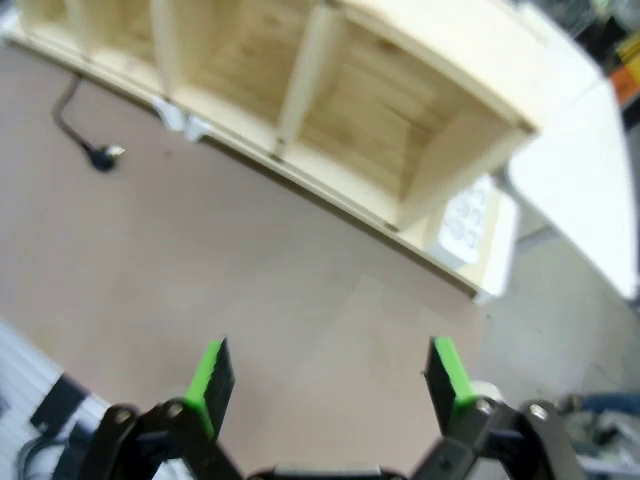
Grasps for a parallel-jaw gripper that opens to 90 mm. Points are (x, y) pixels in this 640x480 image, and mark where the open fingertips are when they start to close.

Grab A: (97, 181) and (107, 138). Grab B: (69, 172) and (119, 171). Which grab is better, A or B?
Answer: A

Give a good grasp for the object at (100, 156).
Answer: [[95, 176], [104, 142]]

